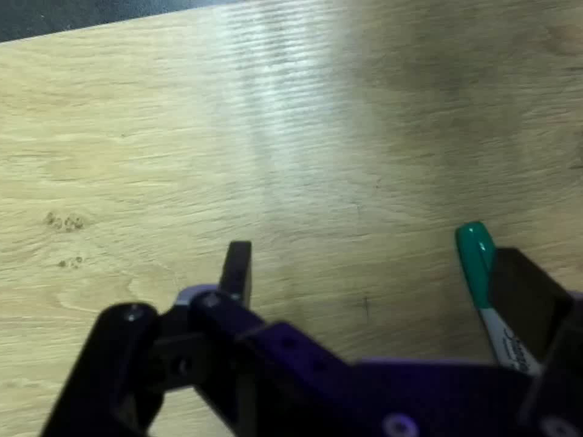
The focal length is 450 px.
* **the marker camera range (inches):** 10.6
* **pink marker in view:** no
